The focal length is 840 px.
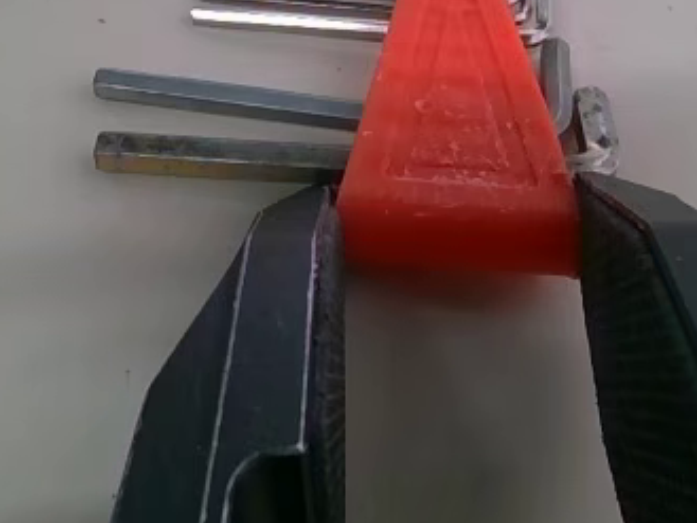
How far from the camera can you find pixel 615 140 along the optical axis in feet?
0.378

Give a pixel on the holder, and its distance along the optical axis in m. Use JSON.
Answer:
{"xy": [460, 128], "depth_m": 0.098}

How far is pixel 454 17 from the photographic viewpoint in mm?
108

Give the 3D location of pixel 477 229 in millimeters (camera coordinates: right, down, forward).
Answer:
(14, -4, 92)

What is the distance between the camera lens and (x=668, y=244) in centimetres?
7.3

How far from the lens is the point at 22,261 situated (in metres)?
0.102

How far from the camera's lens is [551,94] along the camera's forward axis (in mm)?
117

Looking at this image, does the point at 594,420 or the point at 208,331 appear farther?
the point at 594,420

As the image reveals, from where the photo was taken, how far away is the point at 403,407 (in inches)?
3.93

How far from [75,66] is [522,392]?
0.242 ft

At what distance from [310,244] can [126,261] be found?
35 mm

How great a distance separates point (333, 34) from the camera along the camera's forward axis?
123 mm

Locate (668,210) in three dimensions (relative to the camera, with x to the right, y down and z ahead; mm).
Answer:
(30, -5, 79)

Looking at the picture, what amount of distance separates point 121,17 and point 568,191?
0.224ft

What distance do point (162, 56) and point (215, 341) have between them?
0.201 ft

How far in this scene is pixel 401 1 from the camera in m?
0.119
